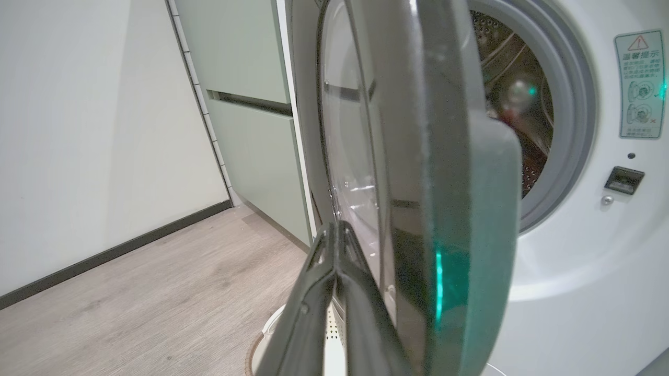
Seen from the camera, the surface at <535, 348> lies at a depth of 328 millimeters.
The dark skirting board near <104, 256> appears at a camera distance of 937 millimeters.
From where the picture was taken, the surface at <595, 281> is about 251 millimeters away.
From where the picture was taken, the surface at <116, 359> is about 604 millimeters away.
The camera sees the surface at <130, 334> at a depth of 663 millimeters.
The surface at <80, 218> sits 848 millimeters from the camera.
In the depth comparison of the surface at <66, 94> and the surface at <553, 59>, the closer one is the surface at <553, 59>.
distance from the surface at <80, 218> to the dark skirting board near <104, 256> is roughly 180 millimeters
